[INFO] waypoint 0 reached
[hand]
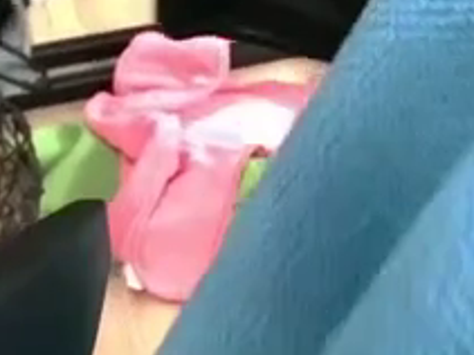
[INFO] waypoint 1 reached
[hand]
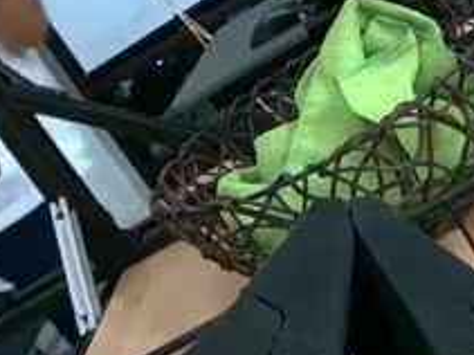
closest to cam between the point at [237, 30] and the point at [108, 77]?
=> Should be the point at [237, 30].
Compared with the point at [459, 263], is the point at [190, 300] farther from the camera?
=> Yes
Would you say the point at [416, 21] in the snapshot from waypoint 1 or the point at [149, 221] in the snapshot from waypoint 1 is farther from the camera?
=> The point at [149, 221] in the snapshot from waypoint 1.
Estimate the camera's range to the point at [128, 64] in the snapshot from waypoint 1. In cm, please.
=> 351.0 cm.
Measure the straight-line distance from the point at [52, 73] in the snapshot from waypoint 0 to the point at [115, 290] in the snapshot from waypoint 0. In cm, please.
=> I'd say 25.6 cm.
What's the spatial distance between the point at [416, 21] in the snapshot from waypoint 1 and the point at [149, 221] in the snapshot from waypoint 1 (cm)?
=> They're about 49.4 cm apart.
